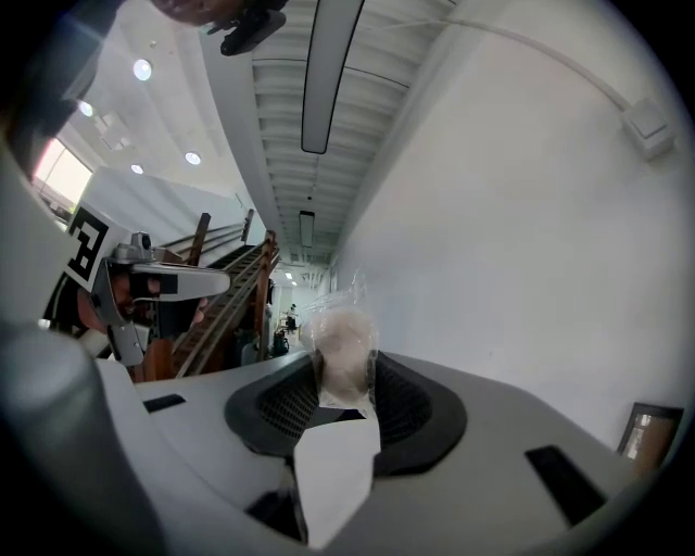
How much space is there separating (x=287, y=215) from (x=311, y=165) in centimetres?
131.6

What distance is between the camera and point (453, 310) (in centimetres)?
49.1

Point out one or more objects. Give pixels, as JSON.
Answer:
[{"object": "long strip light", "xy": [325, 65]}, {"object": "staircase", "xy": [223, 292]}]

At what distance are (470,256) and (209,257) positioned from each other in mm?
4572

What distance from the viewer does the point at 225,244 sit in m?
3.95

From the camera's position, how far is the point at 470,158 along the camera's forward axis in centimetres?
41.1

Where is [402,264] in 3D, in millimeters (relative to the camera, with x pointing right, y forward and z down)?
(314, 864, -50)

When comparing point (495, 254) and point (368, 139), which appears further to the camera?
point (368, 139)

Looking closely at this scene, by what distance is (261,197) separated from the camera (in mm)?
1960

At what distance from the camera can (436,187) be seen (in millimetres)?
606

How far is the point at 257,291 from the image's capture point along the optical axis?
2.65 metres

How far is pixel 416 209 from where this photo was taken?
757 mm

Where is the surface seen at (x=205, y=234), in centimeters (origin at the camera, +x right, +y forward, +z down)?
(-305.8, 298.2, -87.8)

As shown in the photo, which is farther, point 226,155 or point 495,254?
point 226,155

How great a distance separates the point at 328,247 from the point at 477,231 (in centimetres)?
354.9

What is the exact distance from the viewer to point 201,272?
0.456 ft

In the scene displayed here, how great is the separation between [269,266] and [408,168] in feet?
9.08

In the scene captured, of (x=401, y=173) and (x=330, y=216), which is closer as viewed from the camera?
(x=401, y=173)
